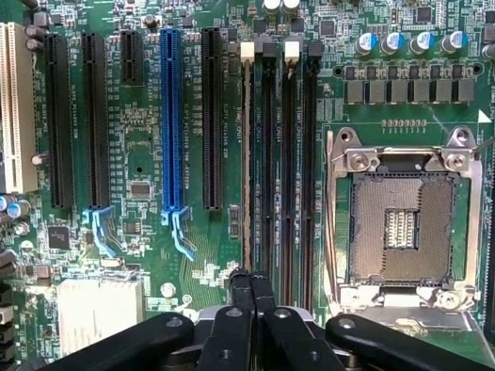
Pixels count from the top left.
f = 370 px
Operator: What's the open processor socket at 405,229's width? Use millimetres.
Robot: 75
